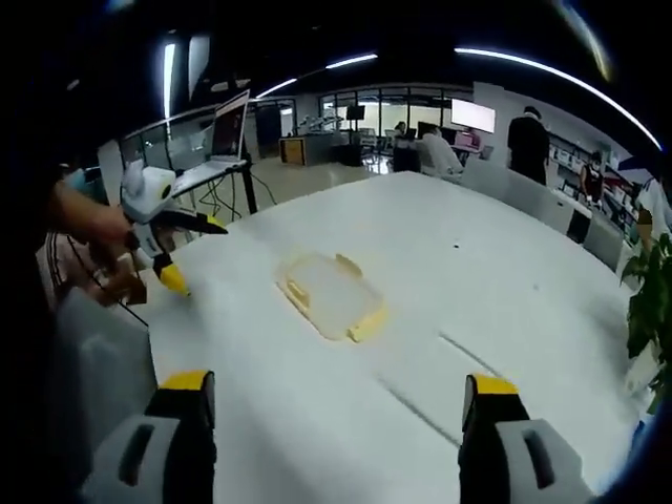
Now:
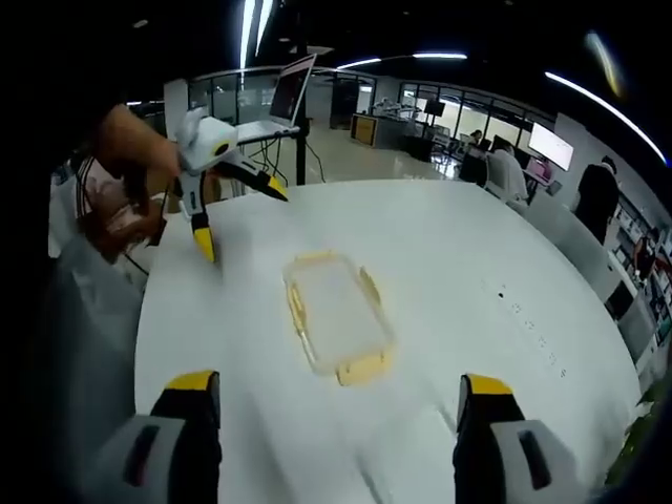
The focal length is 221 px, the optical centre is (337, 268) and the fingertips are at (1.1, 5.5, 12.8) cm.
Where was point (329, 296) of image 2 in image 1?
[319, 282]
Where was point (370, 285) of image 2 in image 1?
[349, 264]
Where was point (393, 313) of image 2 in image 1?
[376, 281]
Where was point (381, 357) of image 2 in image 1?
[379, 313]
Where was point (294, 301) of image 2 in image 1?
[294, 291]
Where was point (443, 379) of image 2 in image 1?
[440, 316]
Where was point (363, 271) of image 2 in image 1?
[340, 256]
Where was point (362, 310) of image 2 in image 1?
[349, 284]
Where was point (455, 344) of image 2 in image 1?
[435, 290]
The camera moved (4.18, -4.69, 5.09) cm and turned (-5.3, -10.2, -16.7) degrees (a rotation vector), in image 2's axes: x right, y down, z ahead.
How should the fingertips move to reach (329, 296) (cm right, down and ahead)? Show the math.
Match in image 1: (319, 282)
Lens distortion: small
With the camera's turn undone = (319, 282) rotated by (5.3, 10.2, 16.7) degrees = (358, 262)
Parallax in y = 262 - 296 = -34 px
Pixels from centre = 262 - 268 = -6 px
Depth = (focal length * move down - pixels from centre * move ahead) / parallax = (221 * (-4.69) - (-6) * 5.09) / (-34) = (-1036.49 - (-30.54)) / (-34) = -1005.95 / (-34) = 29.6 cm
Right of the camera = (x - centre x) * depth / focal length = (329 - 337) * 29.6 / 221 = -1.1 cm
Down from the camera = (y - centre y) * depth / focal length = (296 - 268) * 29.6 / 221 = 3.8 cm
From the fingertips = (right, down, depth) - fingertips = (-1.1, 3.8, 29.6) - (1.1, 5.5, 12.8) = (-2.2, -1.7, 16.8) cm
Would the fingertips close on that exact spot? no
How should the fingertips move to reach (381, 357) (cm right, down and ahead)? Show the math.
Match in image 1: (379, 313)
Lens distortion: too large to triangulate
Depth: about 23.8 cm
Right of the camera: about 5.1 cm
Down from the camera: about 10.3 cm
From the fingertips = (right, down, depth) - fingertips = (5.1, 10.3, 23.8) - (1.1, 5.5, 12.8) = (4.0, 4.8, 11.0) cm
Would the fingertips close on that exact spot? no
